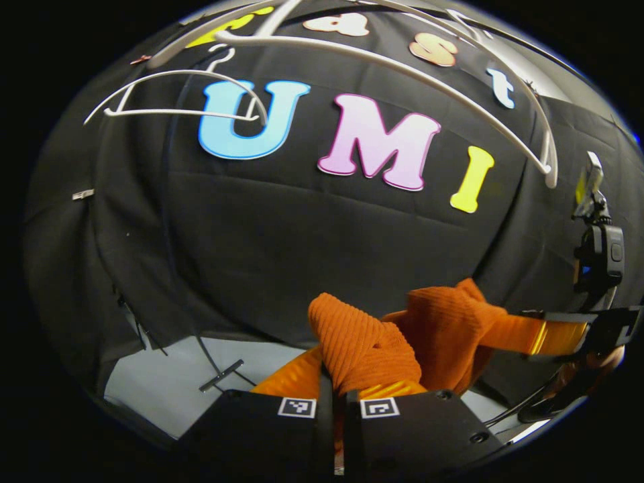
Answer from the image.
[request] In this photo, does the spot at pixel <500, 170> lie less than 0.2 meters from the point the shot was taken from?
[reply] nope
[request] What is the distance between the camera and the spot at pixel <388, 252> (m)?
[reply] 0.746 meters
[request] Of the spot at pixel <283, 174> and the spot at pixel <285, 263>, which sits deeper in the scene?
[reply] the spot at pixel <285, 263>
